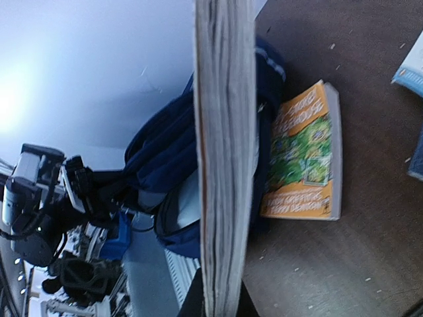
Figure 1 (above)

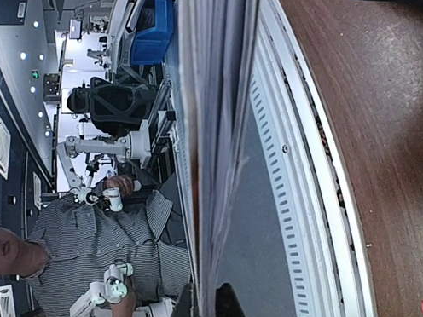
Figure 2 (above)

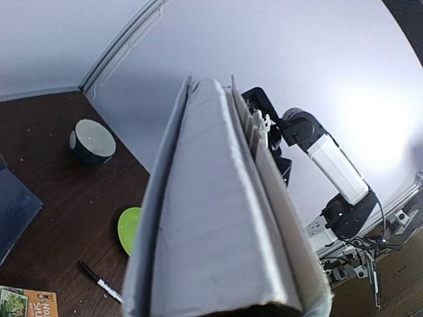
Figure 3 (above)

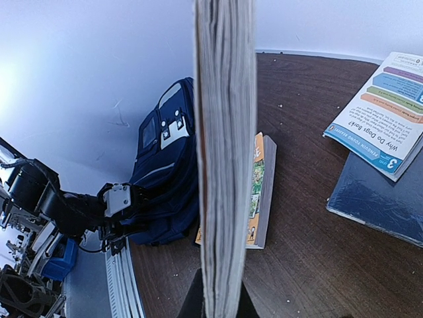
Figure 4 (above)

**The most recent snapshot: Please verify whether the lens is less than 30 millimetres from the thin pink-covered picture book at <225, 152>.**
nope

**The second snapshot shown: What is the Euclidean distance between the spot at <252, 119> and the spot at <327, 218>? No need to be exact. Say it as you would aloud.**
one hundred eighty-six millimetres

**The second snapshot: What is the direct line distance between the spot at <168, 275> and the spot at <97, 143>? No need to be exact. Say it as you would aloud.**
five hundred sixty-one millimetres

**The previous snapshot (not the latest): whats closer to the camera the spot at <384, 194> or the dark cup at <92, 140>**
the dark cup at <92, 140>

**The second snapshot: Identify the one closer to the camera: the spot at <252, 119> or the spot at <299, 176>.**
the spot at <299, 176>

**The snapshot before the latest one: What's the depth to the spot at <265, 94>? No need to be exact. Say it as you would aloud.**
three hundred sixty-two millimetres

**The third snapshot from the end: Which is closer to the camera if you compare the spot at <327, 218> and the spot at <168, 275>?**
the spot at <327, 218>

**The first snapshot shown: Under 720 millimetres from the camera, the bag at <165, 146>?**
yep

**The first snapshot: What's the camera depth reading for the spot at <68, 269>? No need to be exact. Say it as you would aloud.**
one thousand nine hundred six millimetres

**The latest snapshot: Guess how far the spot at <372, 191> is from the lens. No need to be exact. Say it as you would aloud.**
two hundred thirty-two millimetres

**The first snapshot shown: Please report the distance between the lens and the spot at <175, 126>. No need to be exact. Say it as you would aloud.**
three hundred eighteen millimetres

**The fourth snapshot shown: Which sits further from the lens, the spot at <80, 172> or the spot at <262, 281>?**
the spot at <80, 172>

